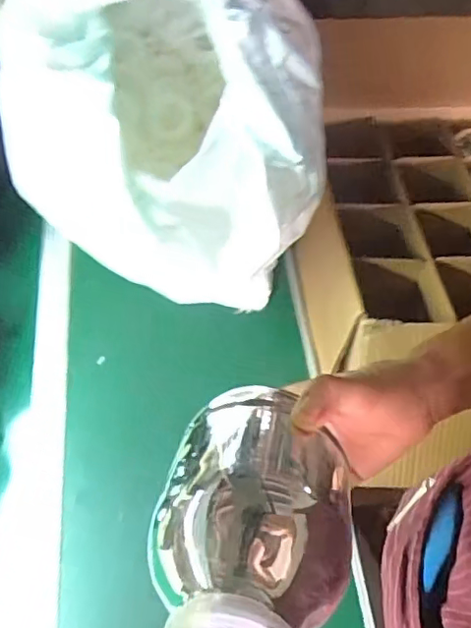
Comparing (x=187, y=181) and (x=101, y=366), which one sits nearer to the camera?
(x=187, y=181)

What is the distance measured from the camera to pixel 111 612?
2.087 feet

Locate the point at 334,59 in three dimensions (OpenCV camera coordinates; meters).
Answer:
(0.156, -0.400, 0.872)

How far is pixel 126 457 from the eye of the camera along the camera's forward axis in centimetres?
74.5

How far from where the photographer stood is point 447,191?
0.840 meters

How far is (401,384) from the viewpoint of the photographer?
362 millimetres

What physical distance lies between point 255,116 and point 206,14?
120 mm

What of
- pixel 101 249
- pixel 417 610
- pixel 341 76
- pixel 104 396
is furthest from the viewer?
pixel 341 76

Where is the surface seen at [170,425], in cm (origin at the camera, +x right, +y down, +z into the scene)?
(-8.6, 14.7, 77.9)

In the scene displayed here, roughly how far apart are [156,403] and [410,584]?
41.0cm

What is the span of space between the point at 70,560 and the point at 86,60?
0.532m

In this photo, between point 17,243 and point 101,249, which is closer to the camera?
point 101,249

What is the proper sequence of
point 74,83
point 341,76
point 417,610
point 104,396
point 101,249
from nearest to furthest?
point 417,610, point 74,83, point 101,249, point 104,396, point 341,76

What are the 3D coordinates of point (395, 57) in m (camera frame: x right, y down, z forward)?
(0.274, -0.439, 0.945)

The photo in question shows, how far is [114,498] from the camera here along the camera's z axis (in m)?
0.715

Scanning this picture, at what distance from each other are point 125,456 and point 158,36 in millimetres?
569

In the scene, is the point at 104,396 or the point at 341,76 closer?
the point at 104,396

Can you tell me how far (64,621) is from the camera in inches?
24.26

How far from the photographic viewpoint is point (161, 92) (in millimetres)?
755

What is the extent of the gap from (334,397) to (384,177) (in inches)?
23.20

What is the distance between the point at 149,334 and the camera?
2.627ft

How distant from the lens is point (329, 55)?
0.866 metres

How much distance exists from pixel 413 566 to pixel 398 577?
0.056ft
